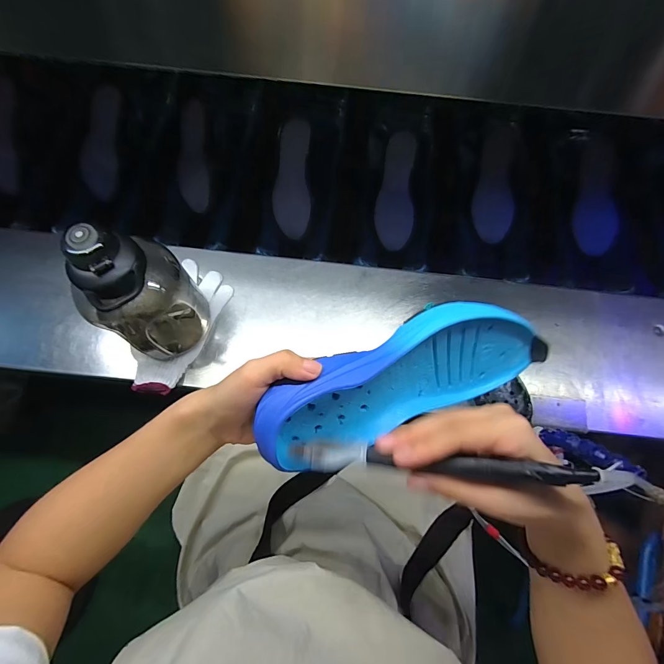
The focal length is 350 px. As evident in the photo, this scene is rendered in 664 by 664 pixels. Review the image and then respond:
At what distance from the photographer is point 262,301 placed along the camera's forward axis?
1.907 feet

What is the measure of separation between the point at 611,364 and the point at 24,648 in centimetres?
74.1

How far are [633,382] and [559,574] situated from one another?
46.6cm

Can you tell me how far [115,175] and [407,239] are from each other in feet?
1.918

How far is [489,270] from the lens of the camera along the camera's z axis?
0.695m

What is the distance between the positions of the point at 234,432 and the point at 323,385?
0.288ft

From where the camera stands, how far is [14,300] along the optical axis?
0.590 m

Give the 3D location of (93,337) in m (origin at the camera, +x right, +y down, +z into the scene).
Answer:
(-0.380, 0.008, 0.559)

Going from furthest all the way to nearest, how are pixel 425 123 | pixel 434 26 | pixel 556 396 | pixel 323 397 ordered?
pixel 425 123 → pixel 434 26 → pixel 556 396 → pixel 323 397

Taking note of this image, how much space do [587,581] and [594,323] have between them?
487mm

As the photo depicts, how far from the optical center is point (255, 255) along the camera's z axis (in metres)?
0.631

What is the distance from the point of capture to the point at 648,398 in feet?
1.822

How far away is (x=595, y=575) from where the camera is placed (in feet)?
0.751

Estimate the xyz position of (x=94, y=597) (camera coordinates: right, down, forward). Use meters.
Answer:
(-0.703, 0.785, 1.038)

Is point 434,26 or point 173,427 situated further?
point 434,26

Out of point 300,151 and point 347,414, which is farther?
point 300,151

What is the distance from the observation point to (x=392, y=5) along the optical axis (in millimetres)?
616

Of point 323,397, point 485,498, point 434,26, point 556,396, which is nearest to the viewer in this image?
point 485,498

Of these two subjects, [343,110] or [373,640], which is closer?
[373,640]

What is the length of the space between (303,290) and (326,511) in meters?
0.334

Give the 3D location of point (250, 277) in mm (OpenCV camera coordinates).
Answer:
(-139, -93, 597)

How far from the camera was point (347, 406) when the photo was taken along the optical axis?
0.270 m

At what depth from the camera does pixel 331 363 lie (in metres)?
0.255
